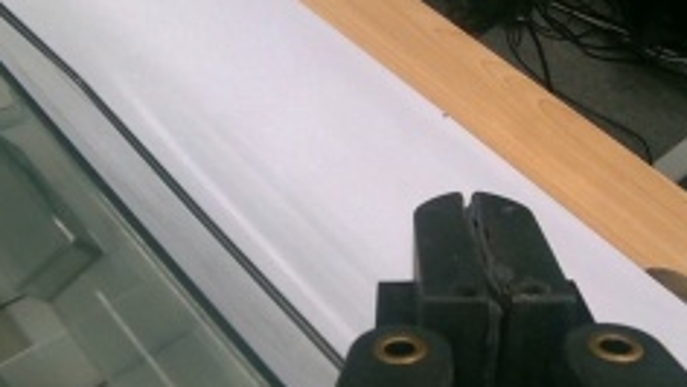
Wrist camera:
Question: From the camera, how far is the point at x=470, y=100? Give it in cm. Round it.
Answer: 39 cm

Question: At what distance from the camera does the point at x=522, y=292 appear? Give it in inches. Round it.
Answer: 3 in

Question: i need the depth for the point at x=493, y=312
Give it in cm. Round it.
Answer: 8 cm

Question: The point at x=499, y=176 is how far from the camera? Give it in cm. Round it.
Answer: 32 cm

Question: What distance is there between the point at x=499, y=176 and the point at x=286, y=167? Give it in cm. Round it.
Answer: 11 cm

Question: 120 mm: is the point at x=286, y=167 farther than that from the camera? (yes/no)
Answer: yes

